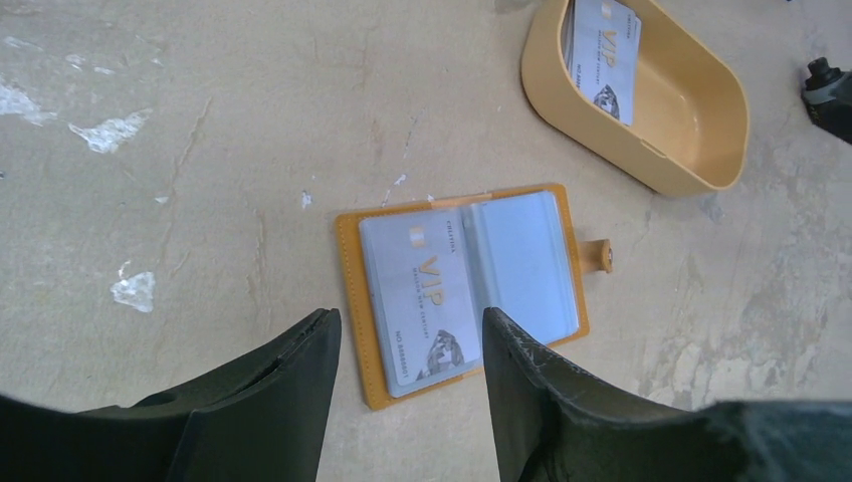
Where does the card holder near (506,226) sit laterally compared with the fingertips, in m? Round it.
0.05 to the right

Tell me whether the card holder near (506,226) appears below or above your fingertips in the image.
above

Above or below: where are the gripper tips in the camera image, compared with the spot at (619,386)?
above

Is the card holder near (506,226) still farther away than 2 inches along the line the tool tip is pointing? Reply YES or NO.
YES

